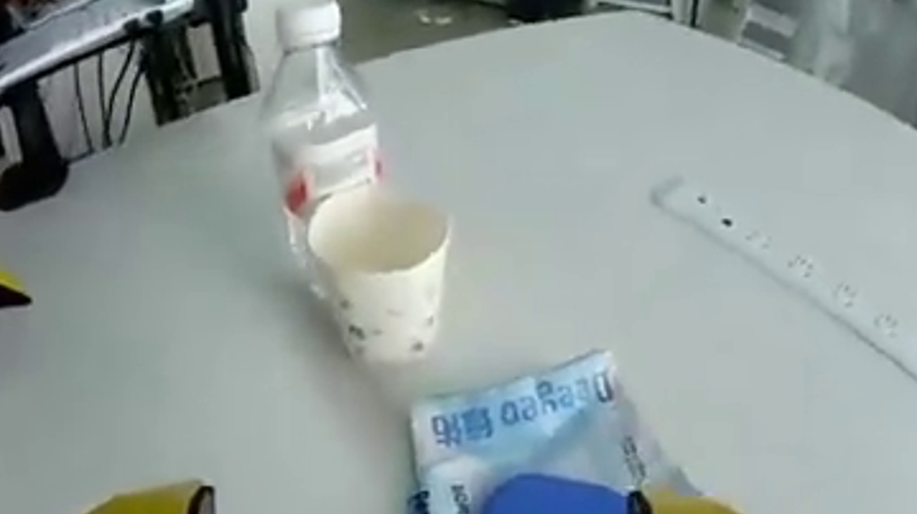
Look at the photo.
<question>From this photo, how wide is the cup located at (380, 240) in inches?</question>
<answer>2.2 in.</answer>
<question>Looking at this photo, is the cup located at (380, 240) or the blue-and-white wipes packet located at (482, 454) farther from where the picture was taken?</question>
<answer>The cup.</answer>
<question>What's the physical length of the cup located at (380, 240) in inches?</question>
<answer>3.7 in.</answer>
